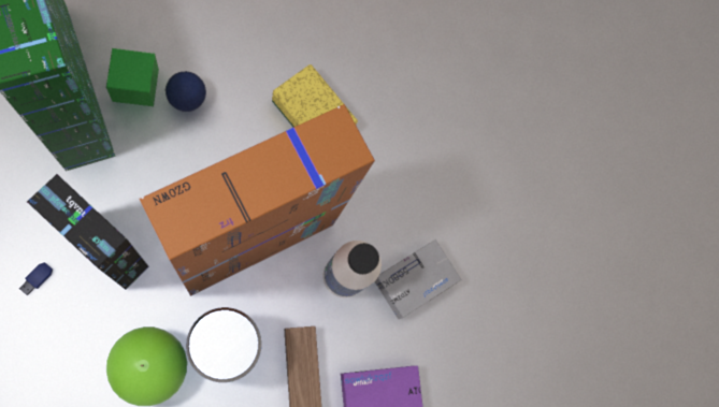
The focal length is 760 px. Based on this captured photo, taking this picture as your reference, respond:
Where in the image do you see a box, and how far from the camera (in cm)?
(383, 403), 84.2 cm

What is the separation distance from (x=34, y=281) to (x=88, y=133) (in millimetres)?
182

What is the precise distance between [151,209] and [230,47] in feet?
1.284

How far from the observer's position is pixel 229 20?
37.04 inches

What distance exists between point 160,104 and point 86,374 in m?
0.319

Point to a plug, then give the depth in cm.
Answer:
(36, 278), 83.2 cm

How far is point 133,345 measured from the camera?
2.533 ft

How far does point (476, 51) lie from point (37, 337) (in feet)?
2.057

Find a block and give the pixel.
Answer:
(132, 77)

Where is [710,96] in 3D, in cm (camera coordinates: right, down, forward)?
(46.6, -14.2, 102.4)

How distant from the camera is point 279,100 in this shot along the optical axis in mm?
896

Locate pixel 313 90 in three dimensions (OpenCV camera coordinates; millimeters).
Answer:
(-55, -133, 904)

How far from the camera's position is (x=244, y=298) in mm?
870

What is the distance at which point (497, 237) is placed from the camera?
0.934 meters

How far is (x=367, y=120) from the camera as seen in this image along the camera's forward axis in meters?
0.941

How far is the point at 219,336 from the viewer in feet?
2.460

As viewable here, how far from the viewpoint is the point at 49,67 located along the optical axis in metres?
0.621
